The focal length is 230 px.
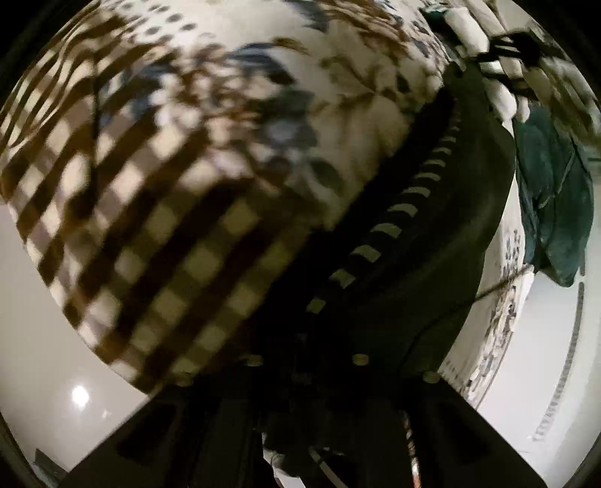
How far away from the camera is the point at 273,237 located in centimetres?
11.7

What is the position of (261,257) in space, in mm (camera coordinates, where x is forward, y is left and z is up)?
(115, 21, -1)

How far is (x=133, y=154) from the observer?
80mm

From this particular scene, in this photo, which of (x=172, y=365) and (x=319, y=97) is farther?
(x=319, y=97)

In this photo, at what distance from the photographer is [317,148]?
0.403 feet

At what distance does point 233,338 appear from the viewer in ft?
0.366

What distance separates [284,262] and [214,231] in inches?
1.57

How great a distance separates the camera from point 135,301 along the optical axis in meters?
0.088

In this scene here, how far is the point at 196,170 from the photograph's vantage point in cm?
9.6

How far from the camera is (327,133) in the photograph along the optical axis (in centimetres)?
12.5

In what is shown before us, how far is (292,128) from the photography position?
0.372 ft

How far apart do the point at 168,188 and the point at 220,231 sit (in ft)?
0.111

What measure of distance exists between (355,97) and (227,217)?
0.410 feet

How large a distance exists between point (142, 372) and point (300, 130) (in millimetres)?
163

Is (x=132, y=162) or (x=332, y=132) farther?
(x=332, y=132)

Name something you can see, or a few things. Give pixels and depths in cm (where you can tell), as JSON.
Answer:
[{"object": "floral bedspread", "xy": [338, 75], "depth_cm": 12.5}, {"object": "teal cloth", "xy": [555, 202]}]

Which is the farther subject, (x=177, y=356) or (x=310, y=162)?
(x=310, y=162)

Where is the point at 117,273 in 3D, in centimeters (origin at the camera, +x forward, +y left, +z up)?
(8.2, 8.8, -0.9)
